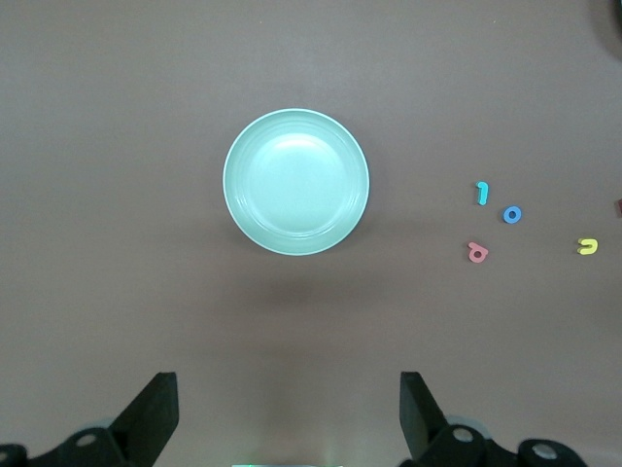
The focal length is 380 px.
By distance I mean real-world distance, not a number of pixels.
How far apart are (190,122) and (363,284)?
1.115 ft

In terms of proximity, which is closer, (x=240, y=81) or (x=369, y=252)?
(x=240, y=81)

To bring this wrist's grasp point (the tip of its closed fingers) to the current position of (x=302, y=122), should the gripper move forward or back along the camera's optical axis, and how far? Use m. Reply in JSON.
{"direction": "forward", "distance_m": 0.340}

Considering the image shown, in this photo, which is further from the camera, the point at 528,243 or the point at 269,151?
the point at 528,243

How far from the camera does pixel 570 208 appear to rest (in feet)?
1.77

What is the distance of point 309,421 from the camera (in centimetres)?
62.8

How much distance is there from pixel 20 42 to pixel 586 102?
756 millimetres

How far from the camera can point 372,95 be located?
505mm

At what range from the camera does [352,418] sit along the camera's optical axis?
626mm

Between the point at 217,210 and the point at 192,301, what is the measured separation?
14.8cm

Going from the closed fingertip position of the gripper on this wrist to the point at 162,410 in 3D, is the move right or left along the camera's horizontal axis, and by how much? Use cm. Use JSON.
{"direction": "left", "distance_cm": 4.5}

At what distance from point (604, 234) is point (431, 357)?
1.028 feet

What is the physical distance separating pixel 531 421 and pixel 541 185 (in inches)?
15.61

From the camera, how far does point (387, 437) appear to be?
2.084 feet

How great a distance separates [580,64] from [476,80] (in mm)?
137

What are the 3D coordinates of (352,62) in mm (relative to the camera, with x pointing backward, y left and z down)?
(-495, -50, -231)

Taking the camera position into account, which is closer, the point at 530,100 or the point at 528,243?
the point at 530,100

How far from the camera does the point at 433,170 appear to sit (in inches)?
20.80

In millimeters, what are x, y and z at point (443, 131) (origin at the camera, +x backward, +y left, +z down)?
(-515, -178, -145)

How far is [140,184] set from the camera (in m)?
0.53

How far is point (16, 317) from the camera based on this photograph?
0.58 meters

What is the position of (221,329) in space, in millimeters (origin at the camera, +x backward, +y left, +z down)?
(-588, 145, 143)

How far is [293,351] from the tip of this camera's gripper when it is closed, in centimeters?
44.8

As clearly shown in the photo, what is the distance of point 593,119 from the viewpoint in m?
0.51

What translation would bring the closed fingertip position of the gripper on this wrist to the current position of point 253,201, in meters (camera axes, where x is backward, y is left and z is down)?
(-0.369, 0.076, -0.113)
